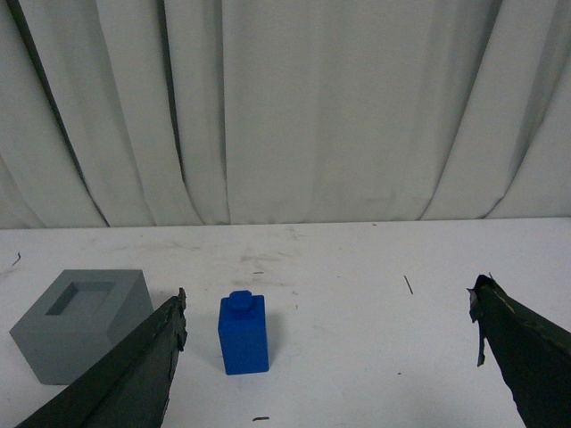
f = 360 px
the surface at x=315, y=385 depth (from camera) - 36.5 centimeters.
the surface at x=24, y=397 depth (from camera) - 35.4 centimeters.
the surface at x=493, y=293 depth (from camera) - 9.1 centimeters.
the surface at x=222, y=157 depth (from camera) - 53.2 centimeters.
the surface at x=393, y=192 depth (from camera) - 58.5 centimeters.
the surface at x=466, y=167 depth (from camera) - 55.3 centimeters.
